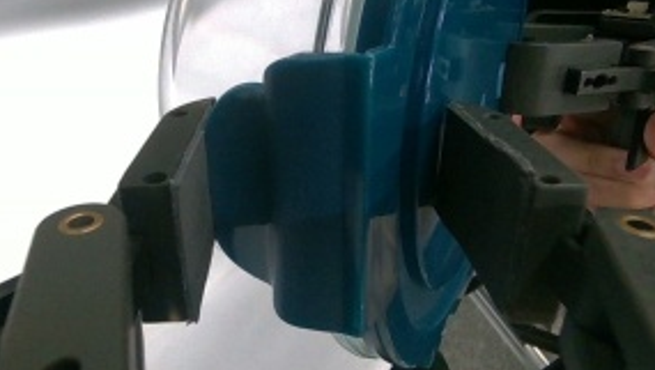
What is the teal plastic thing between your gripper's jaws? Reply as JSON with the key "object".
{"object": "lid"}

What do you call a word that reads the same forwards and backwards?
A palindrome

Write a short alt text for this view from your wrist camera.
Gripper jaws around a teal plastic lid

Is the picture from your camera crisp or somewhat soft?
Somewhat soft

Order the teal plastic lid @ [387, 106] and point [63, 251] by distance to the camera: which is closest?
point [63, 251]

